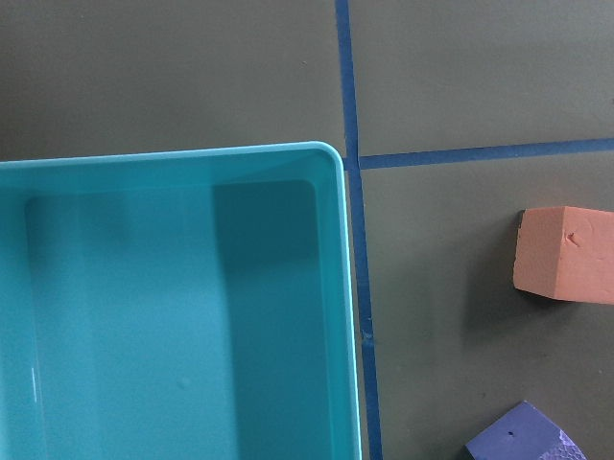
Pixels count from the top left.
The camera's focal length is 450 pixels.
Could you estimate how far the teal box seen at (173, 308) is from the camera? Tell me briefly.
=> About 34.3 centimetres from the camera.
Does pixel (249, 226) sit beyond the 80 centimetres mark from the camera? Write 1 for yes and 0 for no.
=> 0
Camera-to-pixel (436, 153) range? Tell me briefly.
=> Close to 34.6 centimetres.
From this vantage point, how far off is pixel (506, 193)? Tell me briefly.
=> Its depth is about 34.8 centimetres.
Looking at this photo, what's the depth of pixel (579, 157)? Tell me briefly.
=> Around 34.8 centimetres.
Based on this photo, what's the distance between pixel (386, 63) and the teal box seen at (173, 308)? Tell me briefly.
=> Looks like 24.9 centimetres.
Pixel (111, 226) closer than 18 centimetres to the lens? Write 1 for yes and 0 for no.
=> 0
